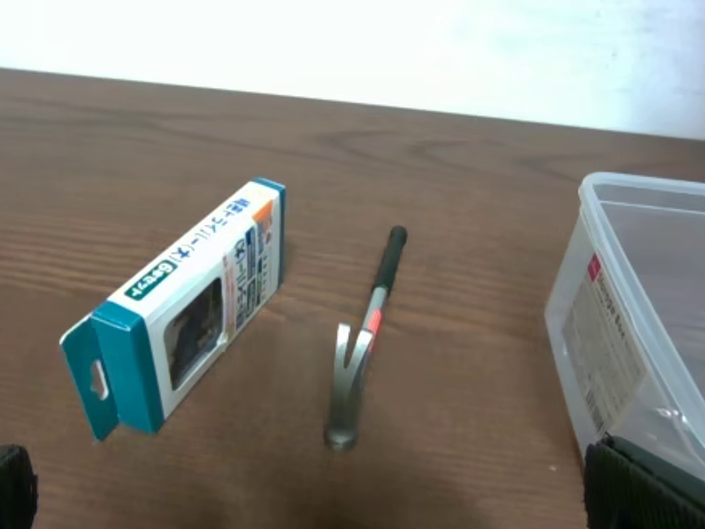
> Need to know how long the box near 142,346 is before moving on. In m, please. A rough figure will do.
approx. 0.14 metres
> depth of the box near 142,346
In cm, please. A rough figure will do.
approx. 22 centimetres
